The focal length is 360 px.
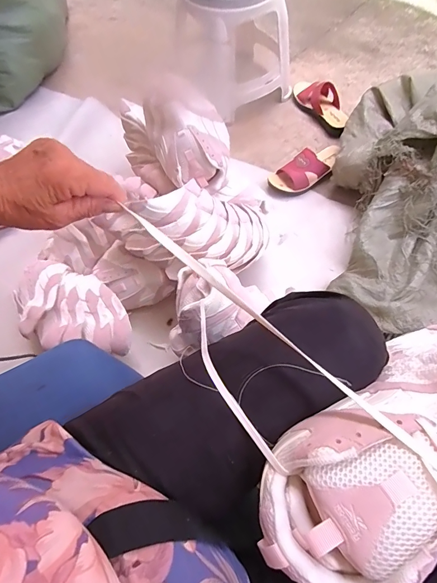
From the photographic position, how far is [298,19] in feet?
4.264

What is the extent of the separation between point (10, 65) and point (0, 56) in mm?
33

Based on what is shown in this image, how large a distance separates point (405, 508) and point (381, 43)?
142.5 centimetres

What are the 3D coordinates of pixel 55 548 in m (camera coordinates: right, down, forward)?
(-0.081, 0.127, 0.181)

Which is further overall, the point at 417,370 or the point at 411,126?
the point at 411,126

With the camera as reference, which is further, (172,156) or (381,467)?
(172,156)

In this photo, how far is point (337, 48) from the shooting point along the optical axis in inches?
47.37

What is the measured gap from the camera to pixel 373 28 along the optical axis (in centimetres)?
123.7

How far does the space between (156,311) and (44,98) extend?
2.819ft

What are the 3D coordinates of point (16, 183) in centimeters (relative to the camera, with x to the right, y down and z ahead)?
(-15.0, -8.0, 27.1)

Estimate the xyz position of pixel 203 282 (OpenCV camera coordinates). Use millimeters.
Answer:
(-24, -14, 602)

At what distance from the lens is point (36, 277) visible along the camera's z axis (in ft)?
2.413

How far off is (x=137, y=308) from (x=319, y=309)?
1.813 ft

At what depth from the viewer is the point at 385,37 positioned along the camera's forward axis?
3.989 feet

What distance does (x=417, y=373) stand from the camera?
1.017 ft

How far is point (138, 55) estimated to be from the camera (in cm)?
129.7

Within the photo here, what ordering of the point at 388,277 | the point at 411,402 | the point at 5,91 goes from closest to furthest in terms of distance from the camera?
the point at 411,402 < the point at 388,277 < the point at 5,91

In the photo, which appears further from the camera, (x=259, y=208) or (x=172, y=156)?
(x=259, y=208)

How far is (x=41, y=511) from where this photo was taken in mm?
194

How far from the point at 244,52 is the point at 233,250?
34.06 inches

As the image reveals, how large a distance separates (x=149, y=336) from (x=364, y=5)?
4.458ft

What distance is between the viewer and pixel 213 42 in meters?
0.959

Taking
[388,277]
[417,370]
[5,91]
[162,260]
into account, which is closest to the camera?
[417,370]
